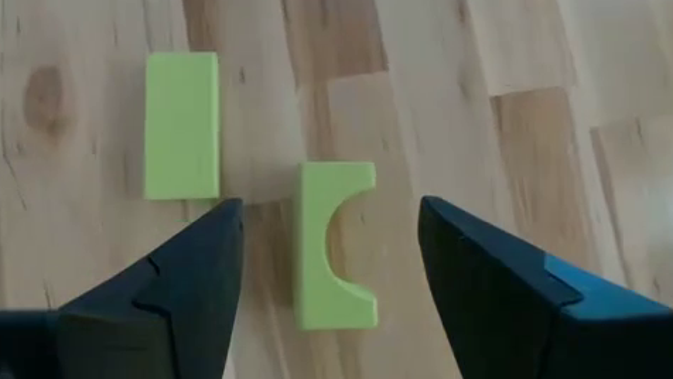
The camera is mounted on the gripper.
<question>How far forward along the approach axis does the short bar located at (180,125) sit relative to the gripper's fingertips?
a. 3.3 cm
b. 8.1 cm
c. 2.1 cm
d. 5.2 cm</question>
<answer>b.</answer>
<question>What's the horizontal offset of the short bar located at (180,125) from the tool tip in this view?
a. right 5.6 cm
b. left 5.6 cm</question>
<answer>b.</answer>
